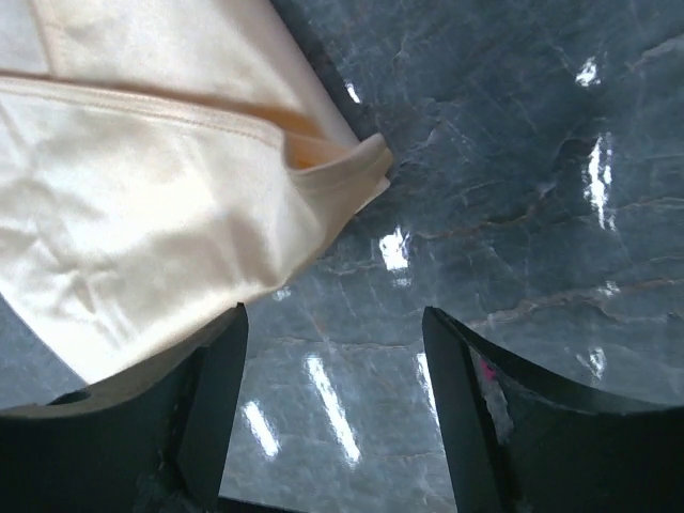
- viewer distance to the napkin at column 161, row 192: 7 in
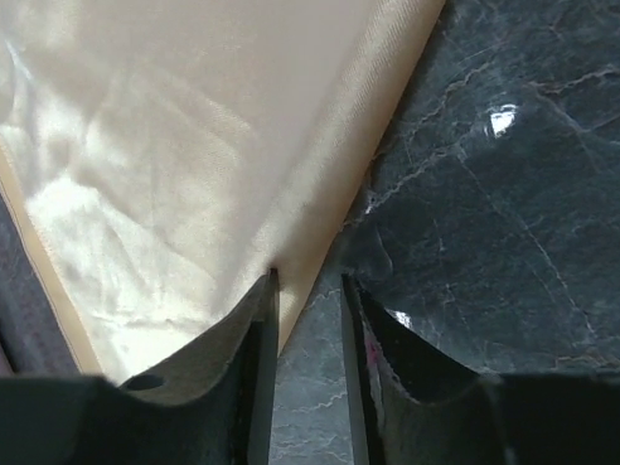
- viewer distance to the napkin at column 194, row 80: 6 in
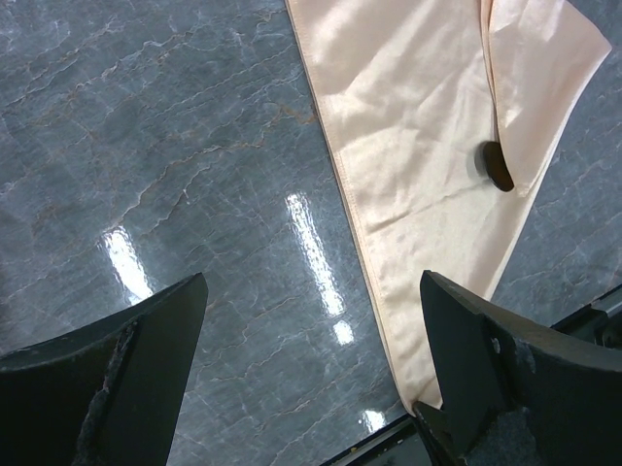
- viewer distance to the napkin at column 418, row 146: 14 in
